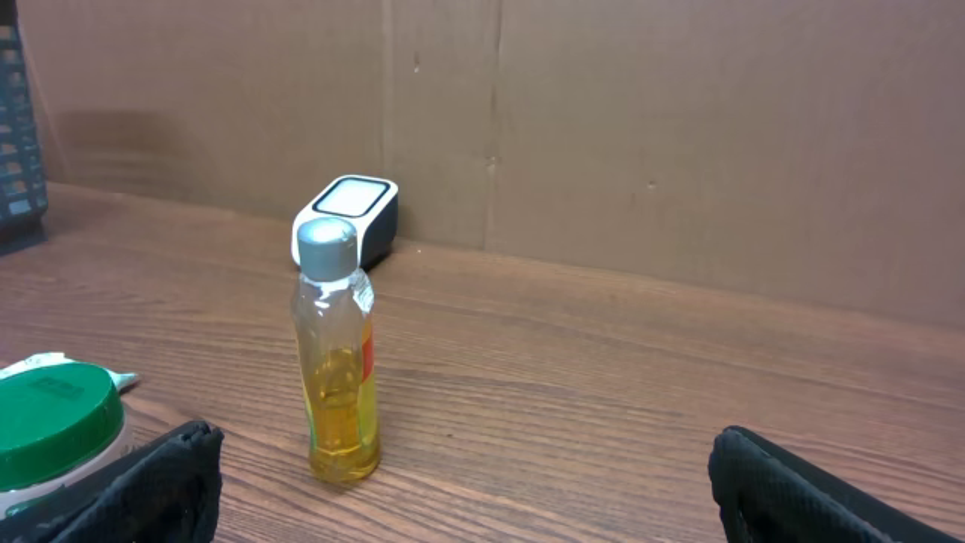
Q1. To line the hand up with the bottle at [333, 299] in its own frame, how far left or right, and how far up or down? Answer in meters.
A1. Left 0.079 meters, then down 0.053 meters

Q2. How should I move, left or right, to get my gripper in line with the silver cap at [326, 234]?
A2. Left

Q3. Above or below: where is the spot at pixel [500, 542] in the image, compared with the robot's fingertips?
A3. Below

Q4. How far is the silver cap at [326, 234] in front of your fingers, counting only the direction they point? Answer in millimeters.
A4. 166 millimeters

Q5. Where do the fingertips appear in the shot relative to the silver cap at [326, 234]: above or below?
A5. Below

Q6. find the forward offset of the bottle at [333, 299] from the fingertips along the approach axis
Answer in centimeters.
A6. 16.0 centimeters

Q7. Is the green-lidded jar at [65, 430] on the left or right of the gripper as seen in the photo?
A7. Left

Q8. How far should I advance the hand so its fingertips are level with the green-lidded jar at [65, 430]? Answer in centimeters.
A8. 10.2 centimeters

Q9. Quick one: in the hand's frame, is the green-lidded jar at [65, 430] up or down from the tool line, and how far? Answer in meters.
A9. Down 0.092 meters

